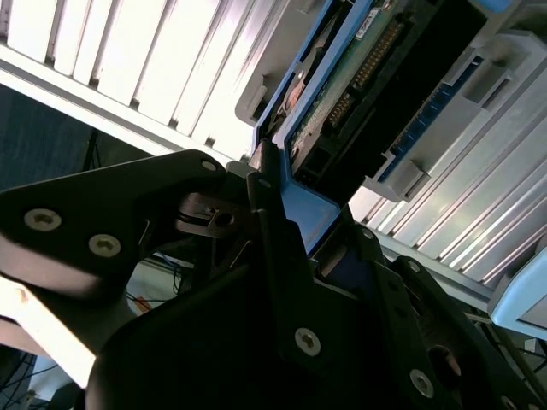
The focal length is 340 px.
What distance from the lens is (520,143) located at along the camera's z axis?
348 mm

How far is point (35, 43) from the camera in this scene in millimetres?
296

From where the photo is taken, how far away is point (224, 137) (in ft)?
1.125

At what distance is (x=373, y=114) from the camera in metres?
0.120

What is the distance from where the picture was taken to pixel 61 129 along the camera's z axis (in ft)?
3.803

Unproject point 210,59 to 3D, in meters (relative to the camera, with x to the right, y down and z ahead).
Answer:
(-0.056, -0.130, 0.305)

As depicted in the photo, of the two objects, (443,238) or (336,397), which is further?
(443,238)

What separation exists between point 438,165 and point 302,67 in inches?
8.99

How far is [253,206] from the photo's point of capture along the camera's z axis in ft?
0.334

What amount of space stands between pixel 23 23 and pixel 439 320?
1.228 ft

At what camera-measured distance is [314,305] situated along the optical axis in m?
0.075

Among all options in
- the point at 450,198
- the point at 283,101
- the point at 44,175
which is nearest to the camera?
the point at 283,101

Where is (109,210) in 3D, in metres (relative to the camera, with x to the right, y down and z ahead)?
(-0.037, 0.002, 0.077)

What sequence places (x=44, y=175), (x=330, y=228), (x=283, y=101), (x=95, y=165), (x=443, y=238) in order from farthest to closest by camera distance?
(x=44, y=175)
(x=95, y=165)
(x=443, y=238)
(x=283, y=101)
(x=330, y=228)

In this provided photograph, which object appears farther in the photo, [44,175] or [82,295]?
[44,175]

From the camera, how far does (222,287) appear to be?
0.075 metres

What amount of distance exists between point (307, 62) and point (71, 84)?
0.241 m

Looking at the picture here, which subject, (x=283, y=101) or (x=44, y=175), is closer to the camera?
(x=283, y=101)

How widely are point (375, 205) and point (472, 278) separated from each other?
0.606ft

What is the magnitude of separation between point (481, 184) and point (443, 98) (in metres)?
0.130

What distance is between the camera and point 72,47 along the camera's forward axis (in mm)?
297

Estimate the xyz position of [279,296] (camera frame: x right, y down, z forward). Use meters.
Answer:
(0.001, 0.020, 0.072)

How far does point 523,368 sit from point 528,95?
1.595 meters
